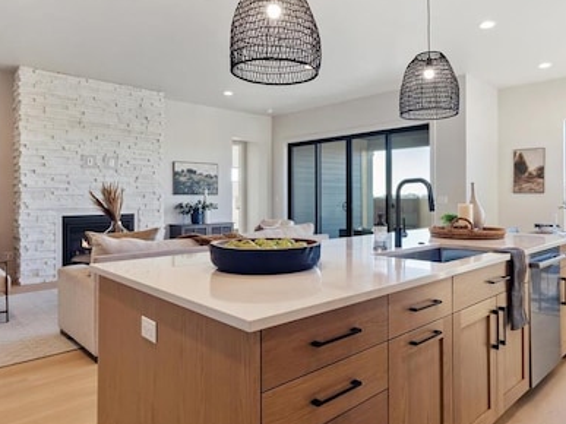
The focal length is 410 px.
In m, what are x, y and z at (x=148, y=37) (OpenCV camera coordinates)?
(-1.47, -1.95, 4.70)

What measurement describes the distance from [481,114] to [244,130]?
15.2 feet

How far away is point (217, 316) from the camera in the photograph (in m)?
1.12

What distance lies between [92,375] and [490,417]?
8.33 ft

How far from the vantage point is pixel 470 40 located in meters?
4.45

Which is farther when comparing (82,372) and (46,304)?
(46,304)

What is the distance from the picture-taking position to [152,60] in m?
5.49

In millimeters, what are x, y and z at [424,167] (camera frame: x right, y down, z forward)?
(2277, -717, 6385)

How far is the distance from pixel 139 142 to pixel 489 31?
17.5 ft

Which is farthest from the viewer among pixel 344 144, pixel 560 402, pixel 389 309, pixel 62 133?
pixel 344 144

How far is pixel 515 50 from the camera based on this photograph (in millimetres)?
4698

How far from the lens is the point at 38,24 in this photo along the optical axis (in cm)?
443

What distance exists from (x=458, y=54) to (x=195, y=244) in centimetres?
394

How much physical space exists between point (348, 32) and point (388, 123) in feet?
8.56

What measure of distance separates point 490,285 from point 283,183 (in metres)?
7.07

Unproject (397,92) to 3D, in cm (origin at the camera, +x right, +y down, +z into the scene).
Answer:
(188, -196, 655)

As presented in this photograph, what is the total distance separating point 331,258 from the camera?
204 centimetres

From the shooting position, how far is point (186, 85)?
665cm

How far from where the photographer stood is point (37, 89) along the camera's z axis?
595 centimetres

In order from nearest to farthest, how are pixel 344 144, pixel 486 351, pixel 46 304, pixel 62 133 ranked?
pixel 486 351, pixel 46 304, pixel 62 133, pixel 344 144

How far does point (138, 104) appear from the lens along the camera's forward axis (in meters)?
6.88

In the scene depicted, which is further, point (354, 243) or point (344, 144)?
point (344, 144)

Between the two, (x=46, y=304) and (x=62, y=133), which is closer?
(x=46, y=304)
